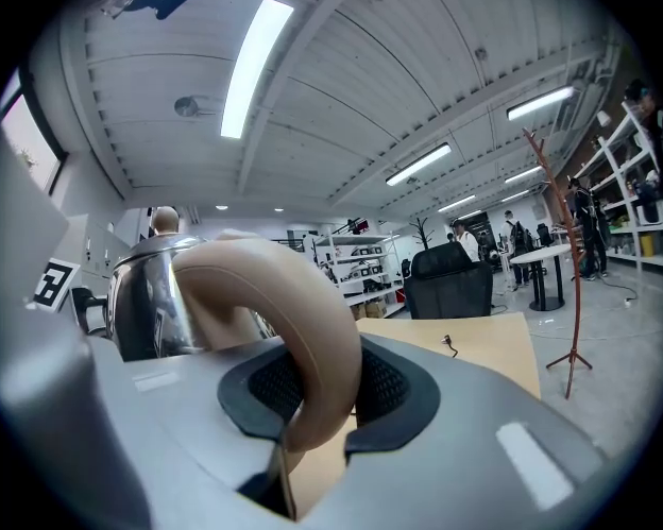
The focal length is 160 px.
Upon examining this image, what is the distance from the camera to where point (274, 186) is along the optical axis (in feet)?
5.823

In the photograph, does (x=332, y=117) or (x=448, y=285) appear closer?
(x=448, y=285)

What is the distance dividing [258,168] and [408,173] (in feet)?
5.315

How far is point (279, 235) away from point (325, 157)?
4967 mm

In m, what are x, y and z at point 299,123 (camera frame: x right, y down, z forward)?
(-0.265, -1.116, 1.010)

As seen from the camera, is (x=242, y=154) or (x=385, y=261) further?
(x=385, y=261)

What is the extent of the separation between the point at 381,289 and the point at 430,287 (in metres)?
2.101

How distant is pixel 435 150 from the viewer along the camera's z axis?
1.191m

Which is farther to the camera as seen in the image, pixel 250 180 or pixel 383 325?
pixel 250 180

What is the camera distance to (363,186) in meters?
2.183

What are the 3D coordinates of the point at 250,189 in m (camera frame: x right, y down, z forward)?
(-0.982, -0.899, 1.711)

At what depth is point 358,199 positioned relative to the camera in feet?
8.351

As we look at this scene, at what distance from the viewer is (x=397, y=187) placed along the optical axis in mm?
2323

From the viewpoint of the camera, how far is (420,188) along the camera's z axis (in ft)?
7.968

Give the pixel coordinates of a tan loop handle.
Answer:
(304, 309)

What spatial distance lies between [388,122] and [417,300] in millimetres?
1507

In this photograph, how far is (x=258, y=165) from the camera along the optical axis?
136.8 cm

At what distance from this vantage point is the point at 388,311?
2314 millimetres
